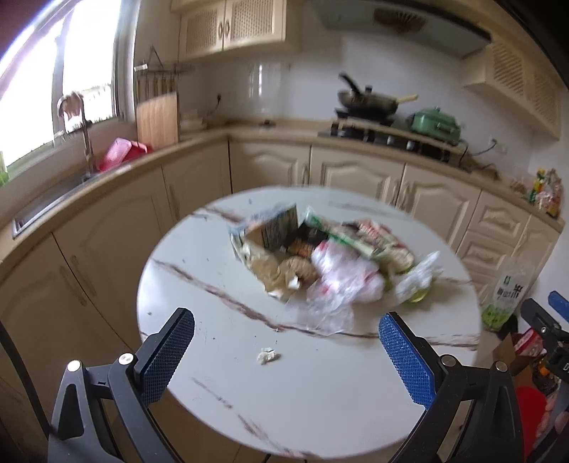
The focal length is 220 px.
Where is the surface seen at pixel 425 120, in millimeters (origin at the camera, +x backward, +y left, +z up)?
(-731, -617, 562)

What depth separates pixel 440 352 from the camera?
0.23m

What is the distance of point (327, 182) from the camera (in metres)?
0.95

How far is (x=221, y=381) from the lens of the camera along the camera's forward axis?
8.25 inches

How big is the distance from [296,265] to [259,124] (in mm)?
1229

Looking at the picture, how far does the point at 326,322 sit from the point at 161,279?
0.27 m

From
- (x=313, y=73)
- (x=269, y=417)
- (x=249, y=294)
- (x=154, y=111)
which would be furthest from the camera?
(x=313, y=73)

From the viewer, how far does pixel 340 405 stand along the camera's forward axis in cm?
18.9

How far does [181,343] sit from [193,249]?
0.32 meters

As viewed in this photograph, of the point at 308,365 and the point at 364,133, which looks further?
the point at 364,133

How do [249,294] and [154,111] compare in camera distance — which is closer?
[249,294]

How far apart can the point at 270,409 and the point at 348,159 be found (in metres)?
0.90

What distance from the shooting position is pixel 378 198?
0.92 m

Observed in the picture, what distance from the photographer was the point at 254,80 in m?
1.22

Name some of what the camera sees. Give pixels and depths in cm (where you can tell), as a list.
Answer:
- round white marbled table (320,392): 20.4 cm
- sink (53,199)
- small paper scrap (267,356): 23.9 cm

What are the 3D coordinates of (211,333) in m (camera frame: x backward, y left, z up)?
(-0.259, 0.094, -0.108)

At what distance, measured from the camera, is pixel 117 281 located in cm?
57.3

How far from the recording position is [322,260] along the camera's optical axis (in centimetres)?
31.8
